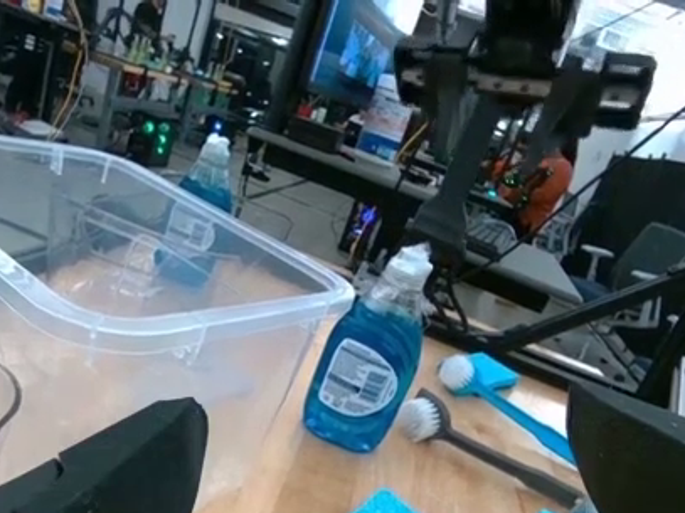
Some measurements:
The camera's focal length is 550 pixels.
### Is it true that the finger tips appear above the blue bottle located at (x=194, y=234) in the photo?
no

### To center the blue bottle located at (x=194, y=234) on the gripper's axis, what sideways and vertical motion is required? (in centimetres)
10.5 left, then 2.5 down

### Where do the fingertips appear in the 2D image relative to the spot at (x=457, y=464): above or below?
above

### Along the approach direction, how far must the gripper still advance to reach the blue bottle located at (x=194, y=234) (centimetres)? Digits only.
27.4

